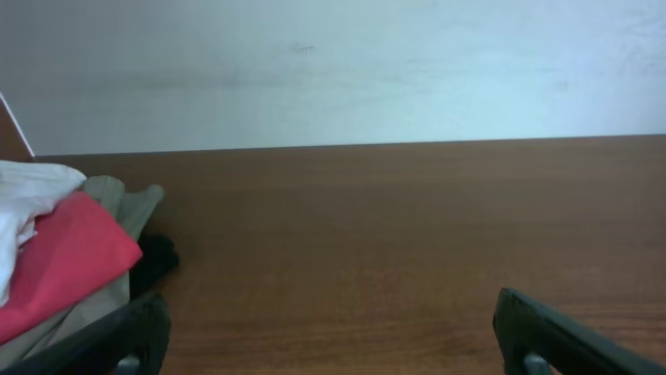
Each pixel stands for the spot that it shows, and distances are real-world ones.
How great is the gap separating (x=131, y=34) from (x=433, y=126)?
1.752 ft

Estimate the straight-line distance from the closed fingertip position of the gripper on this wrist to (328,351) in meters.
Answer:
0.199

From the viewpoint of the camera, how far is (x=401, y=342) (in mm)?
275

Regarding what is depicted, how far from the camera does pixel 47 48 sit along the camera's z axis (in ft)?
1.815

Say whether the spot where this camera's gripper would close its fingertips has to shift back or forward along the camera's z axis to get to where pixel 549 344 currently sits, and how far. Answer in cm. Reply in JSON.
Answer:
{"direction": "back", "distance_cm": 2.3}

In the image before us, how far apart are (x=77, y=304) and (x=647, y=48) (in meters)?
0.840

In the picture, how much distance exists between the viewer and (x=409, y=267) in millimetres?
348

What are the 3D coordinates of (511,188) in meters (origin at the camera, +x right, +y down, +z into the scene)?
(0.252, -0.001, 0.479)

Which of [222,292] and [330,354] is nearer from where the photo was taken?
[330,354]

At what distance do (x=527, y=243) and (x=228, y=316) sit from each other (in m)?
0.324

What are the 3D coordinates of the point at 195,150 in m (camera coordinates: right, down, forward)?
(-0.263, -0.072, 0.637)

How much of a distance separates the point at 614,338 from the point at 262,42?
0.570m

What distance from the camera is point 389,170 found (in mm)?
540

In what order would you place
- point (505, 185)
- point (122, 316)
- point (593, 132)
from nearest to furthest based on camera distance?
point (122, 316), point (505, 185), point (593, 132)

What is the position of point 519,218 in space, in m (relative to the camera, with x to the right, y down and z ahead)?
(0.230, 0.037, 0.417)

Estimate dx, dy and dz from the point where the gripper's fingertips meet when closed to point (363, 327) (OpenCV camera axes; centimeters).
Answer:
(2.6, 8.5, 19.2)

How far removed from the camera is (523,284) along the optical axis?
0.322 metres

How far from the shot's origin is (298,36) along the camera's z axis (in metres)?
0.545

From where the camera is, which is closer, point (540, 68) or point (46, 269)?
point (46, 269)

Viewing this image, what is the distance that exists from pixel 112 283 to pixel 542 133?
69.6 centimetres

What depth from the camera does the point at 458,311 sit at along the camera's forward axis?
0.979ft

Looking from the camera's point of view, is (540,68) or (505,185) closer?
(505,185)

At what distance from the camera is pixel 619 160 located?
0.542 metres

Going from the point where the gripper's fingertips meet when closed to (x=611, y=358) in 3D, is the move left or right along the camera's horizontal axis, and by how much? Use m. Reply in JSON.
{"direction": "right", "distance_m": 0.049}

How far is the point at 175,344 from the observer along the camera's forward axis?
0.278 metres

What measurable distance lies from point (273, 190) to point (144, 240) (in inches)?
7.21

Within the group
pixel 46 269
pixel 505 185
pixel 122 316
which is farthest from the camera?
pixel 505 185
